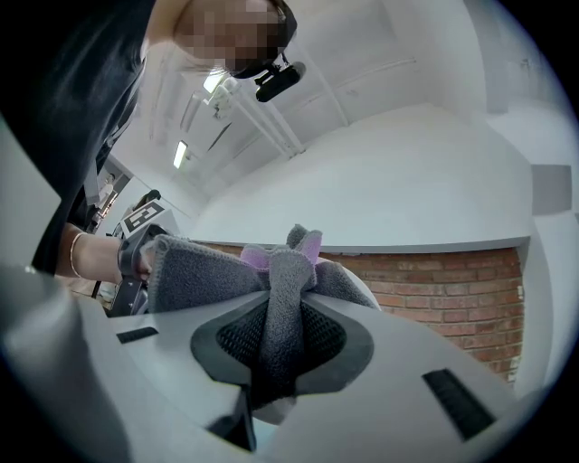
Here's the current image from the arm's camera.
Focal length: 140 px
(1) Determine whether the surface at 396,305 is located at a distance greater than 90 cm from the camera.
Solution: No
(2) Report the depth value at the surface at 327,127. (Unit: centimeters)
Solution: The camera is 159.7 cm from the surface at 327,127.
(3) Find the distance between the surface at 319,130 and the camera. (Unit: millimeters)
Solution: About 1677 mm from the camera.
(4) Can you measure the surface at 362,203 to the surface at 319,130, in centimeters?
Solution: About 153.1 cm.
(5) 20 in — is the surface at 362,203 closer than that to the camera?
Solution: No
